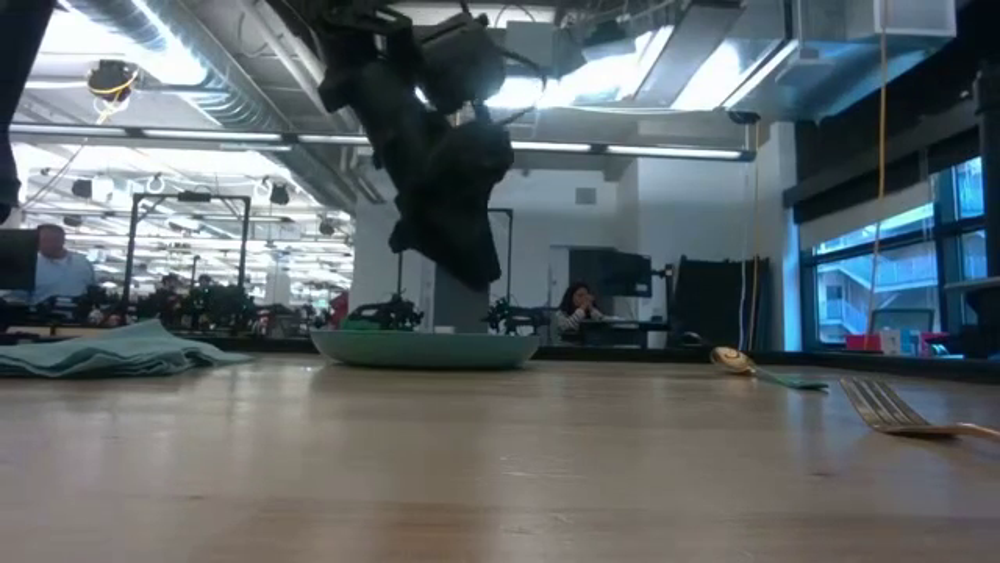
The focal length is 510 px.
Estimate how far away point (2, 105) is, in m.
0.397
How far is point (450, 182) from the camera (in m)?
0.385
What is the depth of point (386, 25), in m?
0.409
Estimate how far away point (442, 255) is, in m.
0.438
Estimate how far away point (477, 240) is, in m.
0.404
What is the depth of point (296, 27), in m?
0.439
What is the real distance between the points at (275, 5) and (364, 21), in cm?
9.9
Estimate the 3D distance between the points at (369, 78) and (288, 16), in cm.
9.8
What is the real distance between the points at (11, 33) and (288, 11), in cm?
20.4
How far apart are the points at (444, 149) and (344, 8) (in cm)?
16.9
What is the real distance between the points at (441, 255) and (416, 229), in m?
0.035
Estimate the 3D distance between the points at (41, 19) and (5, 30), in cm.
3.6
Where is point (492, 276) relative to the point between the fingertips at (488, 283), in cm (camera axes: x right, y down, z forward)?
0.4, -0.6, -1.7
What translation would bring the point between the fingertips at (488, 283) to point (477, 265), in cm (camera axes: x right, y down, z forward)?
-0.8, -1.5, -2.3
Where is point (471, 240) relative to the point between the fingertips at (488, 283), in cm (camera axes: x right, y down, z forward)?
-1.3, -3.5, -2.5
